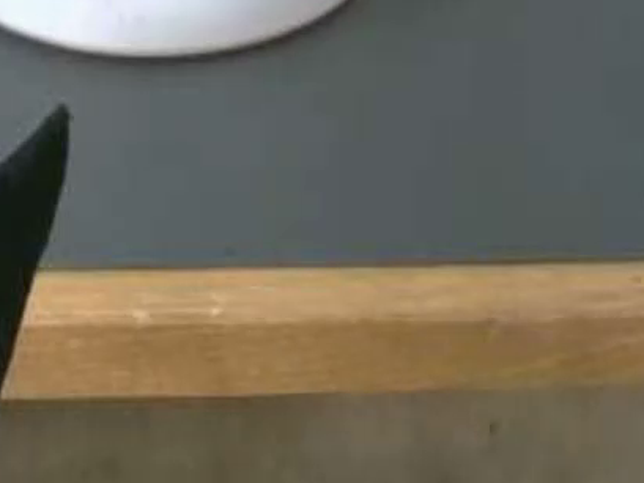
The additional distance from the camera to the spot at pixel column 104, row 444, beyond the spot at pixel column 74, row 247, is 89.8 centimeters.
Of the spot at pixel column 192, row 142 and the spot at pixel column 55, row 361, the camera is farther from the spot at pixel column 192, row 142.
Seen from the camera, the spot at pixel column 569, row 140 lies at a depth of 25.1 centimeters.
Looking through the camera, the spot at pixel column 619, row 361 is about 21.8 centimeters away.
As far as I can tell, the spot at pixel column 618, row 361 is 21.8 centimeters from the camera.
